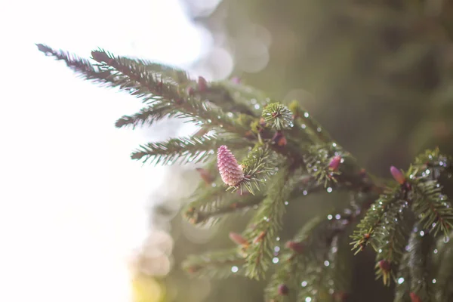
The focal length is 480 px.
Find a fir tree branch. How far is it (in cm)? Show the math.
Position in the image: (164, 92)
Endpoints: (91, 53), (244, 133)
Size in the image = √((244 - 91)² + (133 - 53)²) = 173 px
Actual size ≈ 18.0 cm
Distance from the camera = focal length · actual size / size in the image = 480 · 18.0 / 173 = 49.9 cm
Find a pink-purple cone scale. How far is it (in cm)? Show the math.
Position in the image: (229, 167)
Endpoints: (220, 146), (236, 184)
Size in the image = √((236 - 220)² + (184 - 146)²) = 41 px
Actual size ≈ 3.6 cm
Distance from the camera = focal length · actual size / size in the image = 480 · 3.6 / 41 = 42.1 cm
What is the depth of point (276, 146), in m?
0.521
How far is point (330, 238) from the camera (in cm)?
59.6
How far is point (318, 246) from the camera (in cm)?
59.1
